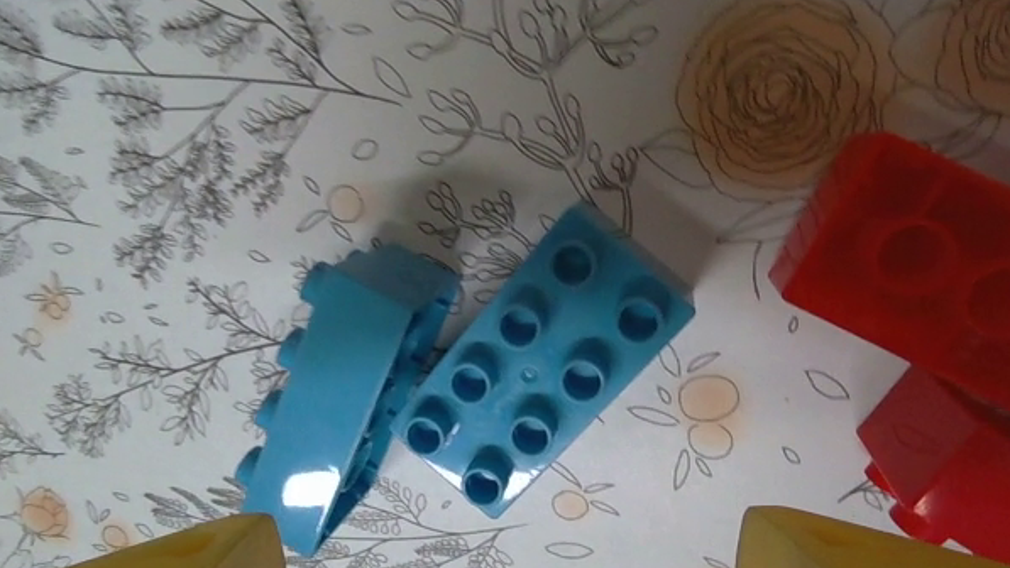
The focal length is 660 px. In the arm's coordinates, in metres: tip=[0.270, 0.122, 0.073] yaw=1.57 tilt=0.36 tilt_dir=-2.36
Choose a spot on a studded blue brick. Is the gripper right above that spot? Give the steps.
Studded blue brick: at (589, 306)
Spot straight below the gripper: (560, 427)
Error right in the picture ≈ 0.005 m
Error up in the picture ≈ 0.025 m
Picture right, in the arm's axes = (cos(yaw), sin(yaw)) = (cos(1.57), sin(1.57)) = (0.001, 1.000)
Picture up, in the arm's axes = (-sin(yaw), cos(yaw)) = (-1.000, 0.001)
Move = error right × picture right + error up × picture up = 0.005 × (0.001, 1.000) + 0.025 × (-1.000, 0.001) = (-0.025, 0.005) m
Goal = tip + move = (0.270, 0.122) + (-0.025, 0.005) = (0.245, 0.127) m
Distance to move = √((-0.025)² + 0.005²) = 0.025 m
Lined up (within 0.02 m)? 0.025 ≥ 0.02, so no
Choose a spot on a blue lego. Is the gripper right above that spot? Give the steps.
Blue lego: at (383, 301)
Spot straight below the gripper: (560, 427)
Error right in the picture ≈ -0.032 m
Error up in the picture ≈ 0.027 m
Picture right, in the arm's axes = (cos(yaw), sin(yaw)) = (cos(1.57), sin(1.57)) = (0.001, 1.000)
Picture up, in the arm's axes = (-sin(yaw), cos(yaw)) = (-1.000, 0.001)
Move = error right × picture right + error up × picture up = -0.032 × (0.001, 1.000) + 0.027 × (-1.000, 0.001) = (-0.027, -0.032) m
Goal = tip + move = (0.270, 0.122) + (-0.027, -0.032) = (0.243, 0.090) m
Distance to move = √((-0.027)² + (-0.032)²) = 0.042 m
Lined up (within 0.02 m)? 0.042 ≥ 0.02, so no
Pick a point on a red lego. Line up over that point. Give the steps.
Red lego: at (909, 251)
Spot straight below the gripper: (560, 427)
Error right in the picture ≈ 0.060 m
Error up in the picture ≈ 0.037 m
Picture right, in the arm's axes = (cos(yaw), sin(yaw)) = (cos(1.57), sin(1.57)) = (0.001, 1.000)
Picture up, in the arm's axes = (-sin(yaw), cos(yaw)) = (-1.000, 0.001)
Move = error right × picture right + error up × picture up = 0.060 × (0.001, 1.000) + 0.037 × (-1.000, 0.001) = (-0.037, 0.060) m
Goal = tip + move = (0.270, 0.122) + (-0.037, 0.060) = (0.233, 0.182) m
Distance to move = √((-0.037)² + 0.060²) = 0.070 m
Lined up already (within 0.02 m)? 0.070 ≥ 0.02, so no
